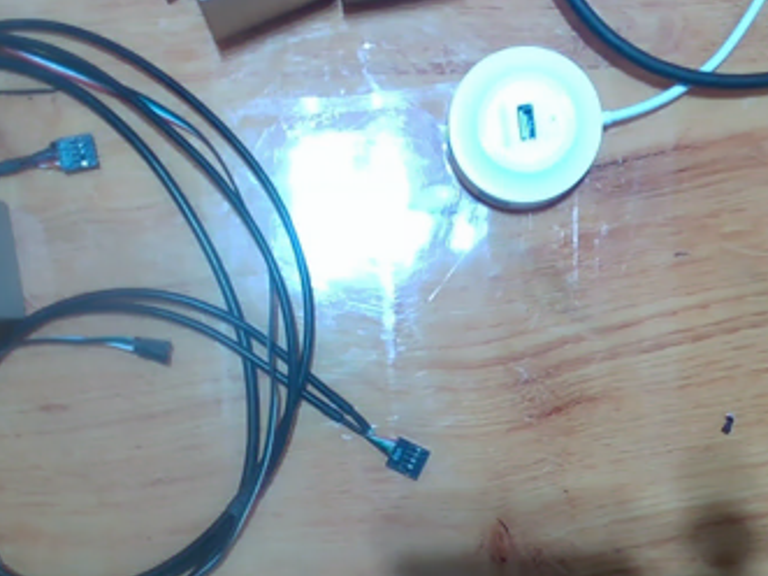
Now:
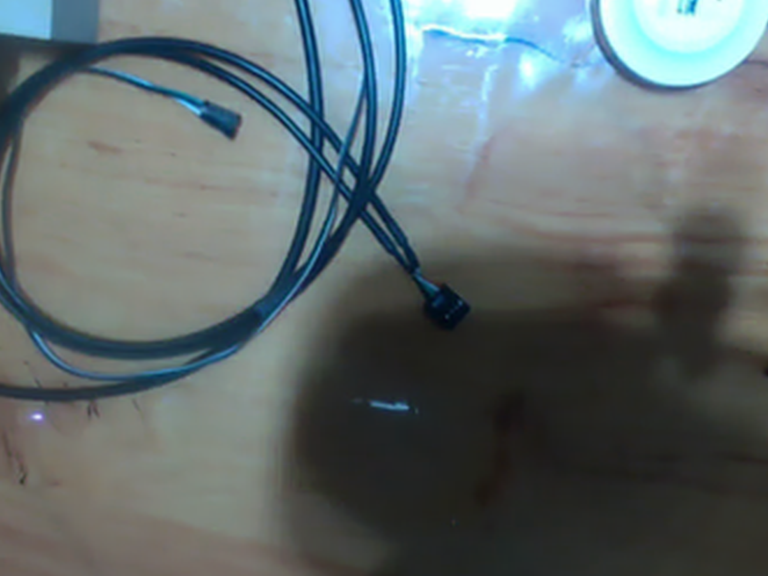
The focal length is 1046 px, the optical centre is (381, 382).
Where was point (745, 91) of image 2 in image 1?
[606, 191]
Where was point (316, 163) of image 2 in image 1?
[249, 362]
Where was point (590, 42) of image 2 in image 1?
[458, 191]
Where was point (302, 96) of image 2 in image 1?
[221, 307]
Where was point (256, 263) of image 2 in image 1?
[218, 470]
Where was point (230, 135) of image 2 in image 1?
[166, 362]
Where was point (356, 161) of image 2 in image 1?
[284, 349]
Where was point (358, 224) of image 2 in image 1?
[302, 404]
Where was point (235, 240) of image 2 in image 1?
[194, 455]
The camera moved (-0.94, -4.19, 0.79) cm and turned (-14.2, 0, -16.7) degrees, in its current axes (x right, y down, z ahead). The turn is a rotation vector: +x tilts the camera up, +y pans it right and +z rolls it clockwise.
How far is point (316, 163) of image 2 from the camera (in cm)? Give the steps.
Match in image 1: (249, 362)
Lens distortion: small
With the camera's turn undone = (249, 362) rotated by (14.2, 0, 16.7) degrees = (294, 60)
Shift in y = 60 - 163 = -103 px
Pixels from centre = 60 - 382 = -322 px
Depth = (focal length × move down - pixels from centre × move ahead) / shift = (1046 × (-4.19) - (-322) × 0.79) / (-103) = (-4382.74 - (-254.38)) / (-103) = -4128.36 / (-103) = 40.1 cm
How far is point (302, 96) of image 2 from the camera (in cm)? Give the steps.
Match in image 1: (221, 307)
Lens distortion: small
With the camera's turn undone = (221, 307) rotated by (14.2, 0, 16.7) degrees = (281, -7)
Shift in y = -7 - 96 = -103 px
Pixels from centre = -7 - 382 = -389 px
Depth = (focal length × move down - pixels from centre × move ahead) / shift = (1046 × (-4.19) - (-389) × 0.79) / (-103) = (-4382.74 - (-307.31)) / (-103) = -4075.43 / (-103) = 39.6 cm
